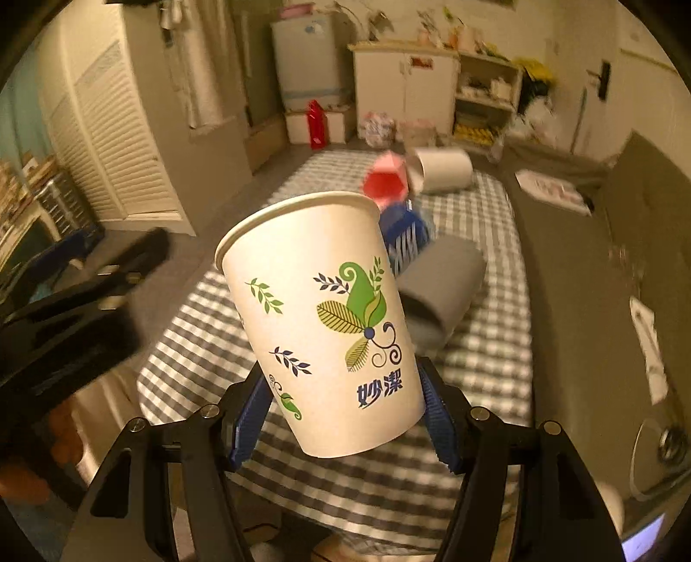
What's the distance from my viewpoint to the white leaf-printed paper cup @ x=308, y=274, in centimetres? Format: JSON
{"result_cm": 8.2}

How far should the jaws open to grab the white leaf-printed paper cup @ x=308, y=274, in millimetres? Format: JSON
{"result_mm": 56}

